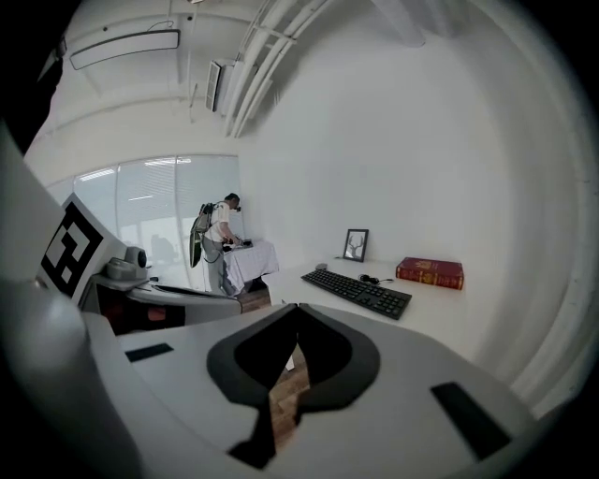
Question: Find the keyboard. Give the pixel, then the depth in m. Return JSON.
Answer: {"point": [359, 293], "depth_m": 0.4}

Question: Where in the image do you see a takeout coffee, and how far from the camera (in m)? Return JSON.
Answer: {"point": null, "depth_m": null}

